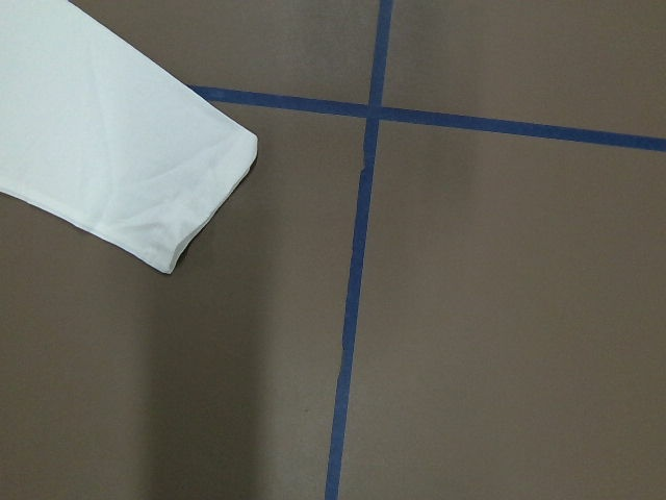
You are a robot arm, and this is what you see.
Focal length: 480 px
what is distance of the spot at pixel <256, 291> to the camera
36.6 cm.
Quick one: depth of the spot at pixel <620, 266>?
37.0 cm.
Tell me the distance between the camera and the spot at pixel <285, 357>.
36.6 cm.
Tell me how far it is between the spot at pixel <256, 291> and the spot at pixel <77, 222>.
14.5 cm.
